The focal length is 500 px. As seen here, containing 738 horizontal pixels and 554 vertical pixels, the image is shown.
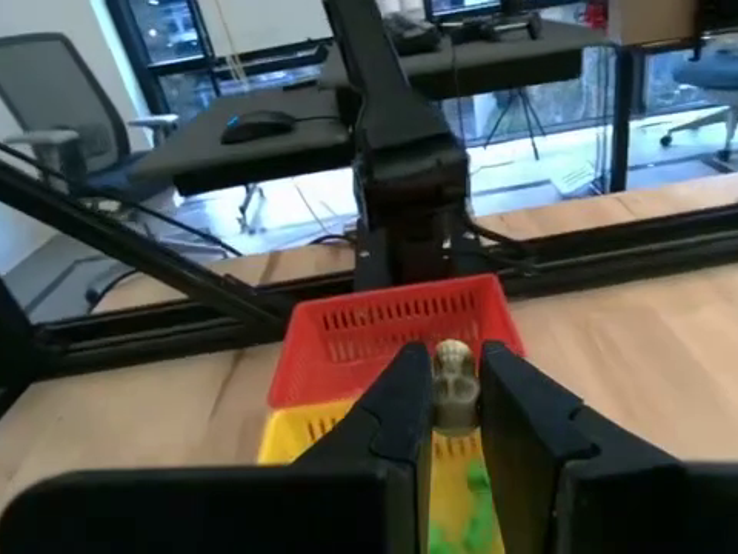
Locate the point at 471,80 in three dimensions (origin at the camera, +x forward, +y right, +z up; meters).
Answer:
(0.747, 0.157, 0.300)

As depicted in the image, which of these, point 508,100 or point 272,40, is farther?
point 508,100

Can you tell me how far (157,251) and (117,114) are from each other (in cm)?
239.6

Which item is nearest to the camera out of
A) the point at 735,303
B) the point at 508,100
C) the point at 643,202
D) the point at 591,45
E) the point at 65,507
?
the point at 65,507

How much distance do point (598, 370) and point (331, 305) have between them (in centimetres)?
19.9

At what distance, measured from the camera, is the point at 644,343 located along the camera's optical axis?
1.142 ft

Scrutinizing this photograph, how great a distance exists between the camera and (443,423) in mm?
98

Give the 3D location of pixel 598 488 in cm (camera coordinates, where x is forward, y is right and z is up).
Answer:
(4.8, 2.3, -2.1)

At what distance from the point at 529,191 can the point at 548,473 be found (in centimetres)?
277.6

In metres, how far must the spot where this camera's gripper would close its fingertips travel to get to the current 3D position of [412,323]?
0.274

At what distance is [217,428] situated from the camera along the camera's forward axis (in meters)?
0.368

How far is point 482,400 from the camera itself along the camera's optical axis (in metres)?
0.095

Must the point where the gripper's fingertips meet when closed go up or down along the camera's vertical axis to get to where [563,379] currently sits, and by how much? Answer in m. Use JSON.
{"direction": "down", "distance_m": 0.053}

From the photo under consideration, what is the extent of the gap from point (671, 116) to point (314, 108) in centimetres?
299.1

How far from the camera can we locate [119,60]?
9.942ft

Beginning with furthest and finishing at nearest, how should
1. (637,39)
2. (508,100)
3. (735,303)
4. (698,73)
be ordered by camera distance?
(508,100), (698,73), (637,39), (735,303)

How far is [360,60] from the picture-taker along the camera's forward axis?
397 millimetres

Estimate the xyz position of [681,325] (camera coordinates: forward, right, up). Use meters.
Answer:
(0.357, 0.239, -0.037)

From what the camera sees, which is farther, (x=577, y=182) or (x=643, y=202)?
(x=577, y=182)

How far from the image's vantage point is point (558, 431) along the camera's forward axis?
0.210 feet

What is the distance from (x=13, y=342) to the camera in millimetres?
442

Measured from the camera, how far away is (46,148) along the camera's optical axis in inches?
80.38

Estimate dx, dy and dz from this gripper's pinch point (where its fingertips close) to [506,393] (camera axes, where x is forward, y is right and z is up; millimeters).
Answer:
(-30, 1, 0)

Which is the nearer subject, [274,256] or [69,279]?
[274,256]

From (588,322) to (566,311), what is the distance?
0.074 feet

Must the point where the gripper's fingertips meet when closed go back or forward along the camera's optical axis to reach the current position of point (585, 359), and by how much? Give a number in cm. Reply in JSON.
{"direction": "forward", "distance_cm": 24.2}

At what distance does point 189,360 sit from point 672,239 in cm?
45.7
